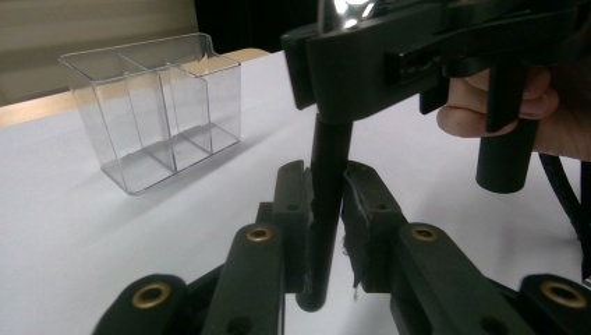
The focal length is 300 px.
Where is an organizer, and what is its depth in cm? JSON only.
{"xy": [155, 88], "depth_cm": 22.3}
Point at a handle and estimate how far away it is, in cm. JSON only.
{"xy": [505, 150], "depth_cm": 15.2}
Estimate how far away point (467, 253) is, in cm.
24.1
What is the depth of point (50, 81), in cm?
123.4
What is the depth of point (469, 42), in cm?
8.9
